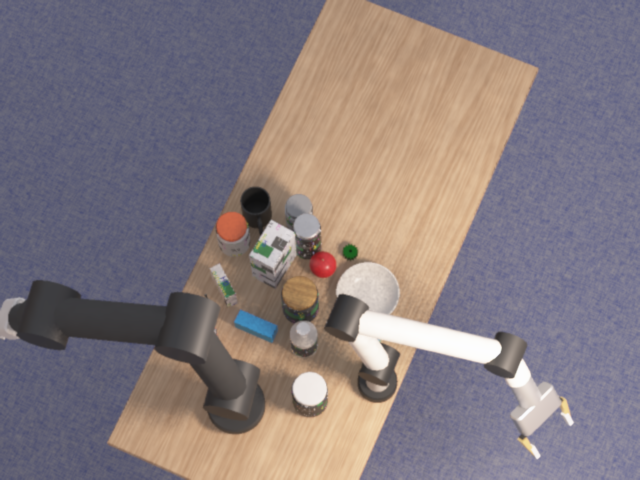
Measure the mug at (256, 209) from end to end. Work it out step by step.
Real span ≈ 11.6 cm
Edges: (253, 187), (260, 234)
Span in pixels = √((260 - 253)² + (234 - 187)²) = 48 px
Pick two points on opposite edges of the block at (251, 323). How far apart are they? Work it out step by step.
Real span ≈ 10.0 cm
Edges: (236, 317), (275, 334)
Span in pixels = √((275 - 236)² + (334 - 317)²) = 43 px
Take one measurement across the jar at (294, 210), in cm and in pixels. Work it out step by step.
Real span ≈ 7.0 cm
Edges: (285, 217), (309, 199)
Span in pixels = √((309 - 285)² + (217 - 199)²) = 30 px
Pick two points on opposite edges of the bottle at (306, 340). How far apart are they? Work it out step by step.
Real span ≈ 6.1 cm
Edges: (290, 340), (317, 340)
Span in pixels = 317 - 290 = 27 px
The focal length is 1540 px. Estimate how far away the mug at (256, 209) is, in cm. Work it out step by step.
Depth = focal length × real span / span in pixels = 1540 × 11.6 / 48 = 372.2 cm
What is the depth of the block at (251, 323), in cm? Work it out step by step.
Depth = focal length × real span / span in pixels = 1540 × 10.0 / 43 = 358.1 cm
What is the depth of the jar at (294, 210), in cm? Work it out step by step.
Depth = focal length × real span / span in pixels = 1540 × 7.0 / 30 = 359.3 cm
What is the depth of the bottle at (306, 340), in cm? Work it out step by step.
Depth = focal length × real span / span in pixels = 1540 × 6.1 / 27 = 347.9 cm
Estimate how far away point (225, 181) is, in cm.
454.8
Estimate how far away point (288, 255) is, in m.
3.56
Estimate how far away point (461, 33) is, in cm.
470.0
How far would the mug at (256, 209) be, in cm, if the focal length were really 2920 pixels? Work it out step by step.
Depth = focal length × real span / span in pixels = 2920 × 11.6 / 48 = 705.7 cm
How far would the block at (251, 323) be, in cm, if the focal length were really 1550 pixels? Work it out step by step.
Depth = focal length × real span / span in pixels = 1550 × 10.0 / 43 = 360.5 cm
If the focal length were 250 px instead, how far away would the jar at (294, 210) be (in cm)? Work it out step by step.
Depth = focal length × real span / span in pixels = 250 × 7.0 / 30 = 58.3 cm
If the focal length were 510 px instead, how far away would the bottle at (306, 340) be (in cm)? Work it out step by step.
Depth = focal length × real span / span in pixels = 510 × 6.1 / 27 = 115.2 cm
